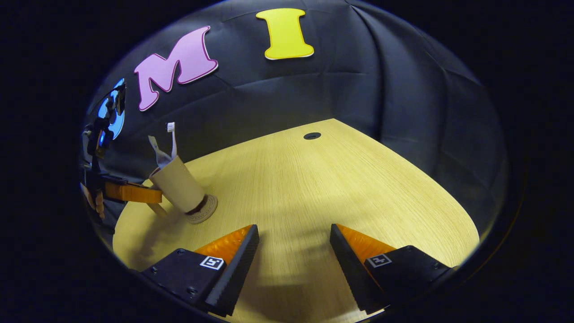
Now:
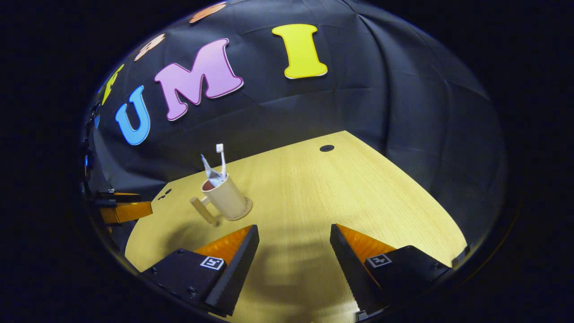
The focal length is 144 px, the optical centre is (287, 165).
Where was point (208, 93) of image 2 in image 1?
[180, 79]
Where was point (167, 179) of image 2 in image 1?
[145, 176]
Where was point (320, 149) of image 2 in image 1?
[304, 136]
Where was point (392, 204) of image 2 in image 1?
[402, 202]
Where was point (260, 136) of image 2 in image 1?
[236, 124]
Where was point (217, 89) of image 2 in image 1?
[190, 74]
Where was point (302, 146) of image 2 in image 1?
[284, 134]
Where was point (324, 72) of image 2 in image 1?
[310, 53]
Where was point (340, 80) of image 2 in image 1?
[328, 63]
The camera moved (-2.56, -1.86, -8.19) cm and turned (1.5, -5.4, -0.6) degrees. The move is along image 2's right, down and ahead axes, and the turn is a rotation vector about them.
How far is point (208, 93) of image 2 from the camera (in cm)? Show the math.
In image 1: (180, 79)
Lens distortion: too large to triangulate
Depth ≈ 42.0 cm
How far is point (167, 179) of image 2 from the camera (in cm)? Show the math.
In image 1: (145, 176)
Lens distortion: too large to triangulate
Depth ≈ 66.6 cm
